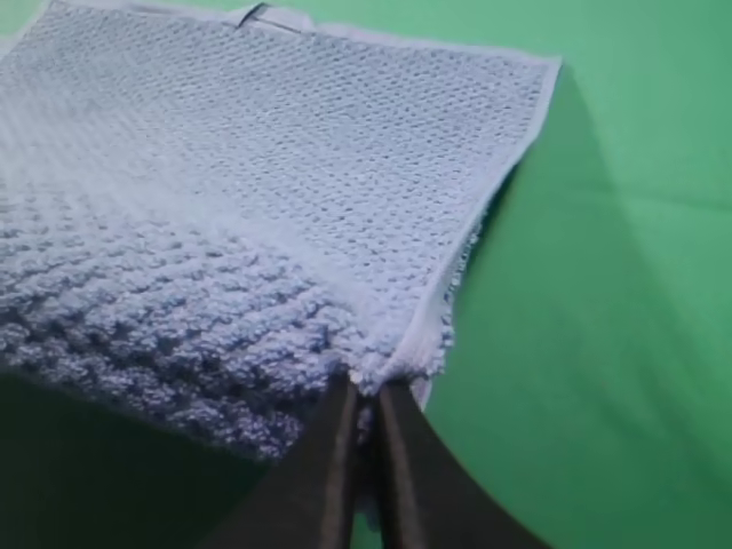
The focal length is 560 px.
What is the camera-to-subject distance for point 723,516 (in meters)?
0.275

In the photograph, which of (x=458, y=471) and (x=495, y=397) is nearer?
(x=458, y=471)

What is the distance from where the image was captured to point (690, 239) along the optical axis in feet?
1.060

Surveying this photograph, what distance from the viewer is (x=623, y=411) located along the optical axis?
0.298 meters

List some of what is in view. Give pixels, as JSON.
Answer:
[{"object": "towel", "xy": [253, 184]}]

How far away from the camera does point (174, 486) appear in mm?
309

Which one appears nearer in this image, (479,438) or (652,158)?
(479,438)

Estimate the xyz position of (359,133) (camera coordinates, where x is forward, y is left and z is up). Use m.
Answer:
(0.359, 0.004, 0.081)

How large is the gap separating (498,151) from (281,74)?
0.162 meters

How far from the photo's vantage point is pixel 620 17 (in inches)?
14.99

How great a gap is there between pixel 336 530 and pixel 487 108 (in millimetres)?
324

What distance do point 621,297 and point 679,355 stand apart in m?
0.041

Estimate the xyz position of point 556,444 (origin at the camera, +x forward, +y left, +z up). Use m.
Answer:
(0.297, -0.100, -0.097)

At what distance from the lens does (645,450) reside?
0.953ft

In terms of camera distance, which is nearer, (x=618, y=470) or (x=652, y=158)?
(x=618, y=470)

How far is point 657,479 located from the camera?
0.285m

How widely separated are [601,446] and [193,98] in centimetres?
32.9

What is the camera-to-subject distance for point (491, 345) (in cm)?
31.9
